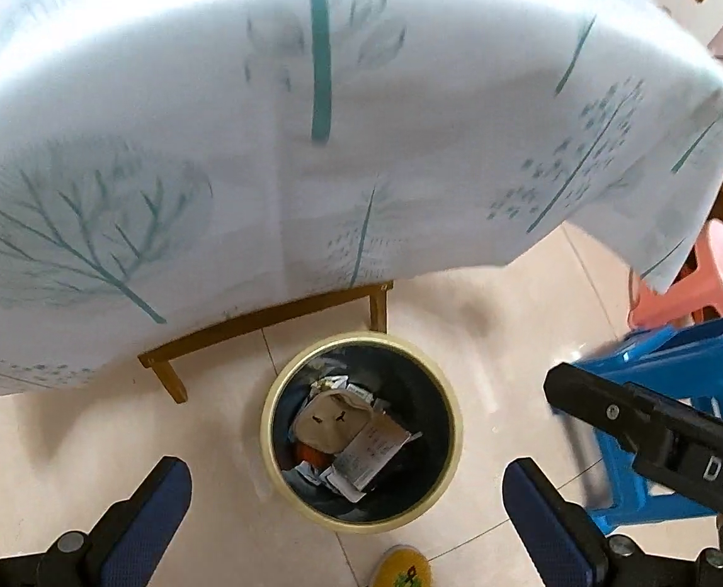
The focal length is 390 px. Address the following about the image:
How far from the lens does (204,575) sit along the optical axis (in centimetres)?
50.5

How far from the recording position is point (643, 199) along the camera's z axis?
0.255 meters

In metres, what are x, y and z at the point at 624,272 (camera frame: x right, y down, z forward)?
(0.721, -0.087, 0.894)

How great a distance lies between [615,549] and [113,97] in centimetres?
14.9

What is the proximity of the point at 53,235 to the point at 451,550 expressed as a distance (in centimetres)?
74.1

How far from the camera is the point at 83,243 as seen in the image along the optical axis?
0.101m

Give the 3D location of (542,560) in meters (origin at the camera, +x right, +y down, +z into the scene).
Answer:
(0.047, 0.063, 0.072)

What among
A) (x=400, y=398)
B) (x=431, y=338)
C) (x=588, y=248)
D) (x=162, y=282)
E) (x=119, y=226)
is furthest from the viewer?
(x=588, y=248)

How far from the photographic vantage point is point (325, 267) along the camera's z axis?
0.199 m

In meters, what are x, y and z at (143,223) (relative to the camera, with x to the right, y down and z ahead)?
(-0.068, -0.025, 0.108)

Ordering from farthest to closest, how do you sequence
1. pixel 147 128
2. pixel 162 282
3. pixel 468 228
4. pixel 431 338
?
pixel 431 338
pixel 468 228
pixel 162 282
pixel 147 128

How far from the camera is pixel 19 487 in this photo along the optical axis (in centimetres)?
48.1

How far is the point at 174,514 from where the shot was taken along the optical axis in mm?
83

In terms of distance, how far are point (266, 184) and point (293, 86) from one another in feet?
0.129

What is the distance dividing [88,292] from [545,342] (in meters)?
0.820

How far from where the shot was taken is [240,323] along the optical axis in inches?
21.10

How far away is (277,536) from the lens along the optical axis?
55.8 centimetres

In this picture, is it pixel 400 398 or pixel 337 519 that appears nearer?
pixel 337 519

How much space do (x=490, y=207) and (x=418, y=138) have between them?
8.0 centimetres

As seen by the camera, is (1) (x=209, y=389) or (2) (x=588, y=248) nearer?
(1) (x=209, y=389)

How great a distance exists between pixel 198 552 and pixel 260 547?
0.116 m

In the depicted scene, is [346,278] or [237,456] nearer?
[346,278]

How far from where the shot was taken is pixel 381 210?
163 mm
